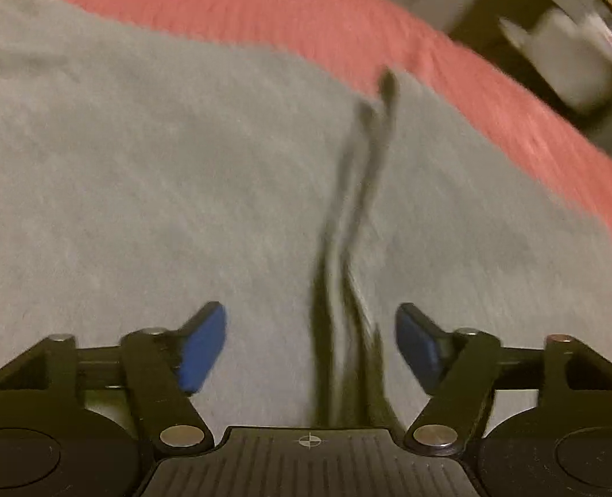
1. Which is nearest the camera out of the surface at x=26, y=232 and the surface at x=371, y=309?
The surface at x=26, y=232
2. I'd like to know which is nearer the camera: the surface at x=377, y=364 or the surface at x=353, y=218.
The surface at x=377, y=364
3. Distance of the surface at x=607, y=39 from the lens (inches)? A rough figure will do.
41 in
4. Determine whether the surface at x=270, y=208 is positioned at a distance of less than 20 in from the camera. Reply YES or NO.
YES
5. Estimate the distance that separates the surface at x=169, y=155 and the surface at x=270, y=208. [inches] A rough figure will do.
2 in
6. depth from camera for the surface at x=169, y=155
[inches] A rough figure will do.
8 in
7. How far apart, point to point, are the surface at x=353, y=218 and the surface at x=371, y=309 (inches)? A rough figure will do.
2 in
